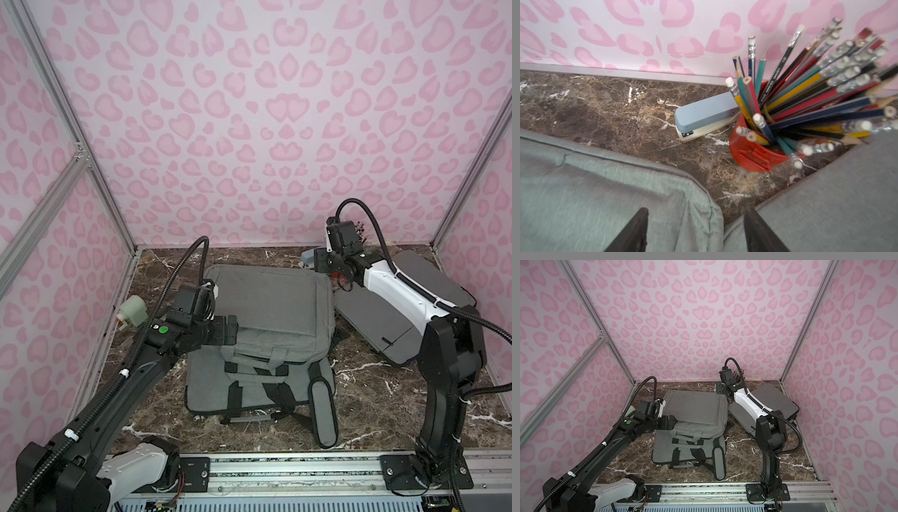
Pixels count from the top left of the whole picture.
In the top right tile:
How far ahead, along the approach direction, is the blue stapler @ (705, 115) from the gripper fingers?
0.170 m
hmm, the blue stapler @ (705, 115)... left of my hand or right?
Right
Tell me the sideways offset of the red pencil cup @ (750, 154) relative to the end effector.
Right: 0.069 m
I'd like the distance from the camera to the red pencil cup @ (750, 154).
0.196 m
